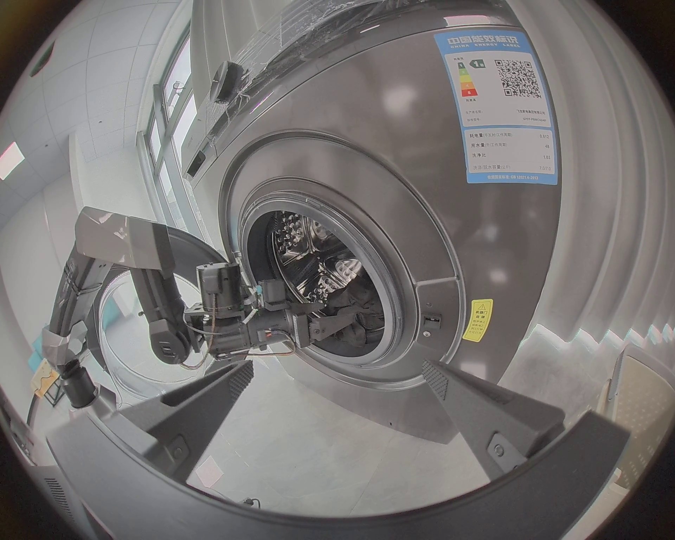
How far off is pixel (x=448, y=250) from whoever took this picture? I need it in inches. Roughly 5.3 inches.
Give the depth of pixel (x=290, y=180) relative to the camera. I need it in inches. Roughly 7.5 inches.
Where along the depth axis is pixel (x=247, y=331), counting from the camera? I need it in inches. Roughly 8.8 inches.
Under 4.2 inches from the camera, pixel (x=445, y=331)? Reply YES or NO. NO.
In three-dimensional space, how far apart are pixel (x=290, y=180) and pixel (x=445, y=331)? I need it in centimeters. Roughly 23.8 centimeters.
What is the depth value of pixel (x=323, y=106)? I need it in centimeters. Roughly 12.1 centimeters.
